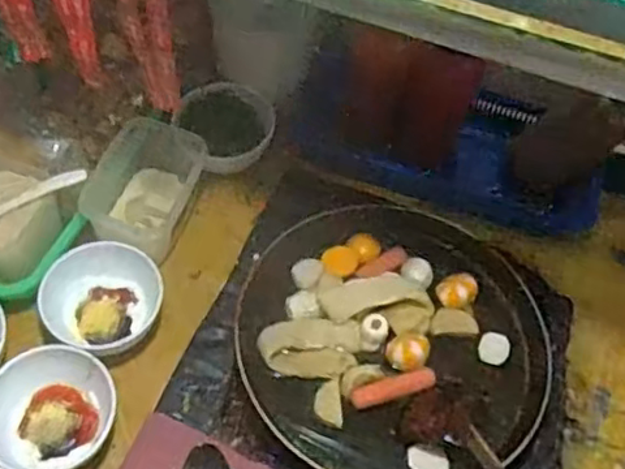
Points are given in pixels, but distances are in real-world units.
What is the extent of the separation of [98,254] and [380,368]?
24.2 cm

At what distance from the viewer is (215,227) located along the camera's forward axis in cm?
67.5

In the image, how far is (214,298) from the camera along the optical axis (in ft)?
2.093

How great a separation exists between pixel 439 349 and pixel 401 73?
0.271 meters

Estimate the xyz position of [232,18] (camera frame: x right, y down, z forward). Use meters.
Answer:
(-0.075, -0.202, 0.693)

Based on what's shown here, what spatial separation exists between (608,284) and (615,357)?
67 mm

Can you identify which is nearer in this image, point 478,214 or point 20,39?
point 20,39

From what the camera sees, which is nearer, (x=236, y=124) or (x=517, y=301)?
(x=517, y=301)

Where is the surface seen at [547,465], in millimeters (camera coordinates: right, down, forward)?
(173, 170, 578)

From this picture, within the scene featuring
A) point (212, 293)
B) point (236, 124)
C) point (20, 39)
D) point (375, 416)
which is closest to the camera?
point (20, 39)

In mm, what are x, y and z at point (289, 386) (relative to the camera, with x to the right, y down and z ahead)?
(-18, 115, 577)

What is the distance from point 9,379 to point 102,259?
4.61 inches

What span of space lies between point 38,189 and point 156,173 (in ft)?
0.389

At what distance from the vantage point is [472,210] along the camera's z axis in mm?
725

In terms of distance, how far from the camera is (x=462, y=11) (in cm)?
34.9

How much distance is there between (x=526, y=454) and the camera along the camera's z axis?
582 millimetres

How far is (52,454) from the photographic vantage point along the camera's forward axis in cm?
54.4

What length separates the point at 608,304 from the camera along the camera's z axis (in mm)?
657

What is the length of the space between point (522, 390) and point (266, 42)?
38.0 centimetres

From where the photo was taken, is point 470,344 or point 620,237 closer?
point 470,344

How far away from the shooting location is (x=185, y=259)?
25.52 inches

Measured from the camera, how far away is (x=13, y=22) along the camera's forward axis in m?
0.479

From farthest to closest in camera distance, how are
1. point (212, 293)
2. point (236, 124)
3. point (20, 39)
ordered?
point (236, 124) → point (212, 293) → point (20, 39)
